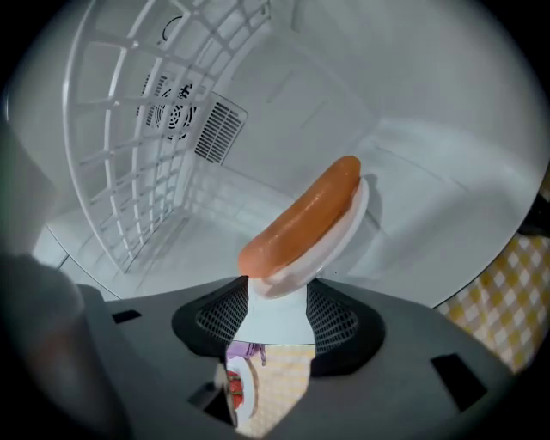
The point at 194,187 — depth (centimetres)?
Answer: Approximately 20.4cm.
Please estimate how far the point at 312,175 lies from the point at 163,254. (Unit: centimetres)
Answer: Approximately 25.9cm.
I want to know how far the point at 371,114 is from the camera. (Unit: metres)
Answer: Approximately 0.119m.
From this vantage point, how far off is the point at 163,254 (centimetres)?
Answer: Approximately 16.1cm.
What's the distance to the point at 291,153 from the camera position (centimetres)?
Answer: Approximately 16.7cm.
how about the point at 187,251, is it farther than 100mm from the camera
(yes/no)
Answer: Yes.
